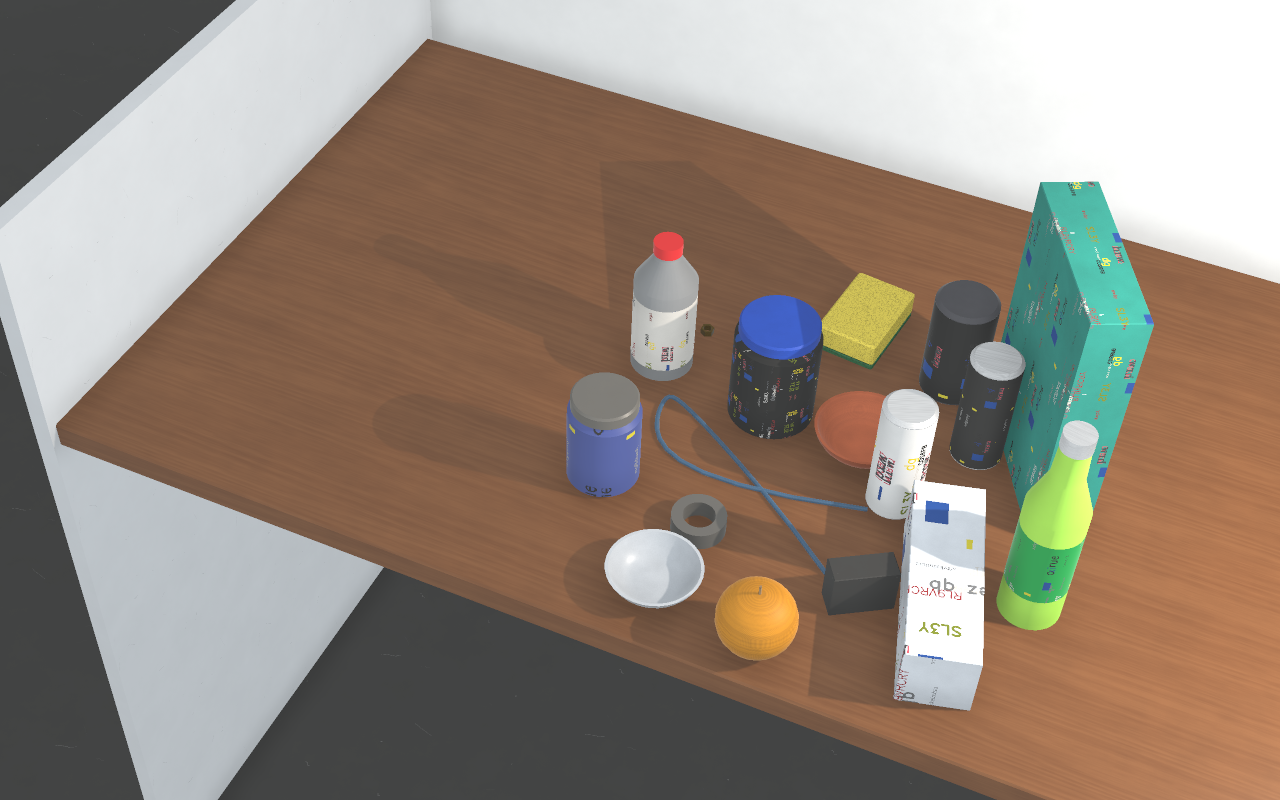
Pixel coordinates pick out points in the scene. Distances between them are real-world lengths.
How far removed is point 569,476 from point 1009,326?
0.464m

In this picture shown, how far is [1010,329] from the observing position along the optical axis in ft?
5.767

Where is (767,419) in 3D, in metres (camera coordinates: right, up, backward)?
(0.127, -0.019, -1.764)

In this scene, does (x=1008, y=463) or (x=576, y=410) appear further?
(x=1008, y=463)

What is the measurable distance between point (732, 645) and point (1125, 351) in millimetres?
429

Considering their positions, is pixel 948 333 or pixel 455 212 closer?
pixel 948 333

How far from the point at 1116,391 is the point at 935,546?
0.213m

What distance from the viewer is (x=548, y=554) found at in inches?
65.87

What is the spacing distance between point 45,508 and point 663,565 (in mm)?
1463

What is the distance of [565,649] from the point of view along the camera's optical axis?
8.571ft

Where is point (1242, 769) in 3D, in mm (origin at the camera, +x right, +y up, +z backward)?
(522, -320, -1529)

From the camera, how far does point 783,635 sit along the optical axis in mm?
1556

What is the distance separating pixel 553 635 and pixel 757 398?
98.1 cm

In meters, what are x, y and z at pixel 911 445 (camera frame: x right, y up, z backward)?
(0.253, -0.042, -1.641)

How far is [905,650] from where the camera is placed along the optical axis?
4.996 ft

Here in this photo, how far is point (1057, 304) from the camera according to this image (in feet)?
5.255

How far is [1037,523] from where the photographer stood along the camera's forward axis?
60.55 inches

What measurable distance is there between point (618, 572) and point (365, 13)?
2.722ft

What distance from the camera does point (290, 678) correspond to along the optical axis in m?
2.513

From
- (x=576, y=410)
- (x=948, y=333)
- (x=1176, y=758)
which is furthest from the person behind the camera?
(x=948, y=333)

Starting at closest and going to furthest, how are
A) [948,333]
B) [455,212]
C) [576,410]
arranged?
1. [576,410]
2. [948,333]
3. [455,212]

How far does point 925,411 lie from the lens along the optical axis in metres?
1.637

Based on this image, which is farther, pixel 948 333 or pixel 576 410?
pixel 948 333
